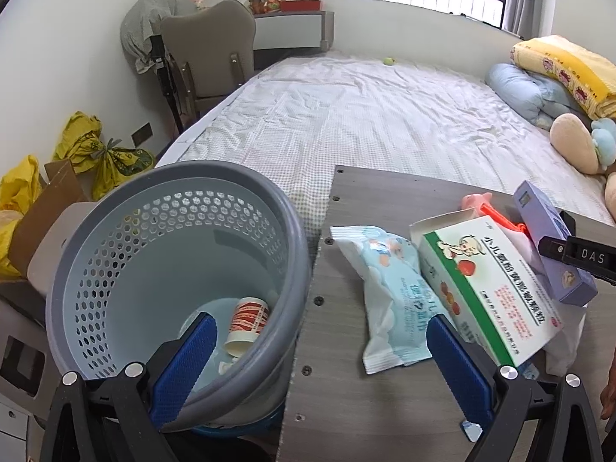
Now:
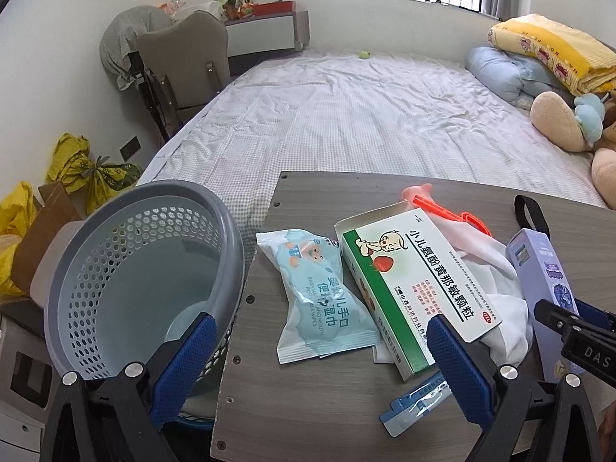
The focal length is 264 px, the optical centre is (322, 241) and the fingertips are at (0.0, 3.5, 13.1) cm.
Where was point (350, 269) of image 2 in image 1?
[426, 272]
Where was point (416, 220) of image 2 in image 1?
[487, 227]
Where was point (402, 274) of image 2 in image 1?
[484, 279]
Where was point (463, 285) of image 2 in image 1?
[534, 292]
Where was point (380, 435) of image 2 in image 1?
[461, 442]
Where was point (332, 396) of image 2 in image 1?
[416, 405]
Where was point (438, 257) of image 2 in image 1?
[511, 264]
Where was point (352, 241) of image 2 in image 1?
[434, 243]
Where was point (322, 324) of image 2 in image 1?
[414, 329]
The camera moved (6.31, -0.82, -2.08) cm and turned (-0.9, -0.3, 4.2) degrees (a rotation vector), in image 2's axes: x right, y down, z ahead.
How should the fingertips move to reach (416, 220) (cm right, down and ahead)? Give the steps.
Same point in image 1: (487, 227)
Lens distortion: too large to triangulate
Depth ≈ 21.8 cm
Right of the camera ≈ 8.1 cm
Down from the camera ≈ -1.8 cm
Offset = (right, down, depth) - fingertips = (8.1, -1.8, 21.8) - (0.0, 3.5, 13.1) = (8.1, -5.3, 8.7) cm
Between the fingers? no
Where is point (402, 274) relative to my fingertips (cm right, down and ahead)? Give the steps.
Same point in image 1: (484, 279)
Lens distortion: too large to triangulate
Depth ≈ 18.6 cm
Right of the camera ≈ 5.8 cm
Down from the camera ≈ 2.4 cm
Offset = (right, down, depth) - fingertips = (5.8, 2.4, 18.6) - (0.0, 3.5, 13.1) = (5.8, -1.1, 5.5) cm
Between the fingers? no
